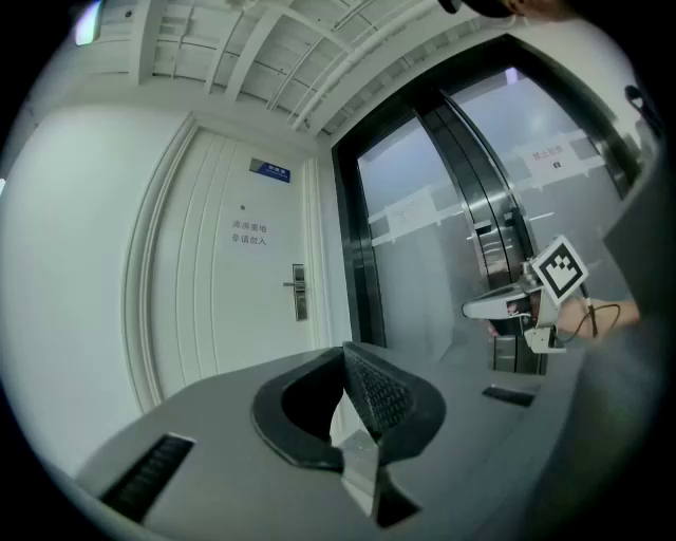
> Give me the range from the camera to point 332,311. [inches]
39.9 in
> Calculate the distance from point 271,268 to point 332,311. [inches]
18.1 in
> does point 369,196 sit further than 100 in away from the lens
no
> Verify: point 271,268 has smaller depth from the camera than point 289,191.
yes
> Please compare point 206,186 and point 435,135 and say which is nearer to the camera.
point 206,186
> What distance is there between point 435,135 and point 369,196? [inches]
25.9 in
